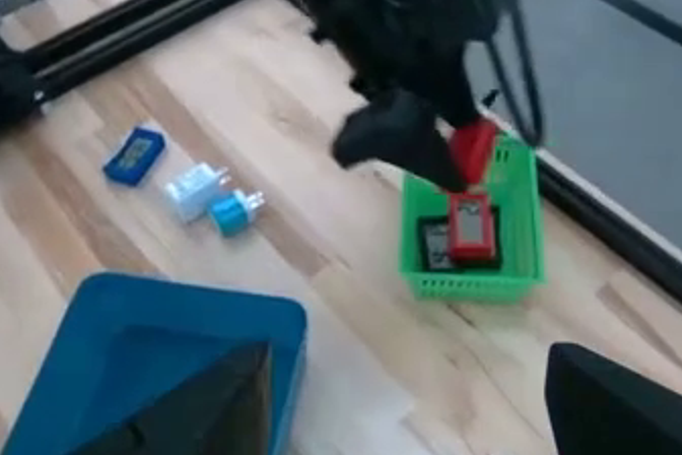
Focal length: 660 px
Laterally, the basket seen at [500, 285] lies away from the gripper tips by 4.3 inches to the right.
Along the tool axis, the basket sits beyond the tool tip by 15.1 inches.
